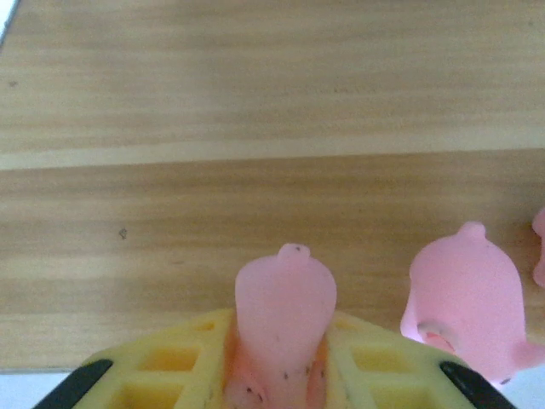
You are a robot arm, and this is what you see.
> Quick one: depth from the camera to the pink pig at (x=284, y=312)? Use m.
0.075 m
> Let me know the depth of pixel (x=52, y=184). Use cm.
14.1 cm
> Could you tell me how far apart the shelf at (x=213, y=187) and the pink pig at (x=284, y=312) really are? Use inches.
2.9 in
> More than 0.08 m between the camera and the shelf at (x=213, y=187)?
yes
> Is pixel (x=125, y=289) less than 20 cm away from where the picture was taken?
yes
